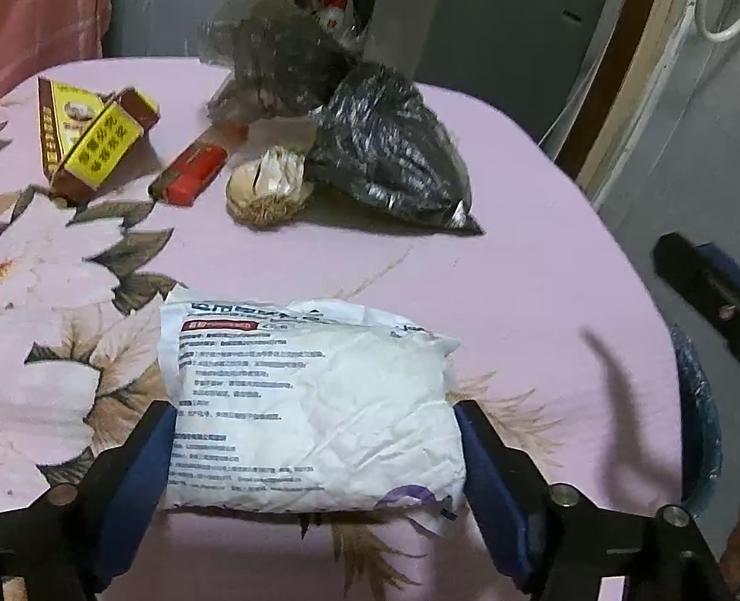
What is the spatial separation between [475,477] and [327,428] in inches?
1.48

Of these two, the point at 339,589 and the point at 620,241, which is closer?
the point at 339,589

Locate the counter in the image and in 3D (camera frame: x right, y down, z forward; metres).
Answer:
(519, 271), at (0.072, -0.014, 0.199)

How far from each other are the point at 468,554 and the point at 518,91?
3.863 feet

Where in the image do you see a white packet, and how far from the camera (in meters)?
[308,405], 0.101 meters

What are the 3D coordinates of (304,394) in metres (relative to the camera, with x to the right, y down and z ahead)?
(-0.016, 0.023, 0.102)

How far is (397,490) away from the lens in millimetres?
96

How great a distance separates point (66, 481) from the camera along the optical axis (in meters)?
0.093

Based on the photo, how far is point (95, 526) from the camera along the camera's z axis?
0.190 feet

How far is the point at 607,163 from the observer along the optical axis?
79.4 cm

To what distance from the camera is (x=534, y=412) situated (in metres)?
0.150

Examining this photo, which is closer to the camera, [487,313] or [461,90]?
[487,313]

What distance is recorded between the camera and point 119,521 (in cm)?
6.4

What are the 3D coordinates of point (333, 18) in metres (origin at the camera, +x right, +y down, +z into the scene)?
(-0.096, -0.972, 1.257)

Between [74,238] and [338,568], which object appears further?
[74,238]

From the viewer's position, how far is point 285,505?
9.4 centimetres

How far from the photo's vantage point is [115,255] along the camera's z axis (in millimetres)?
144

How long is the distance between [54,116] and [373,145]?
0.179 m

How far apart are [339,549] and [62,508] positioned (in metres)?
0.074
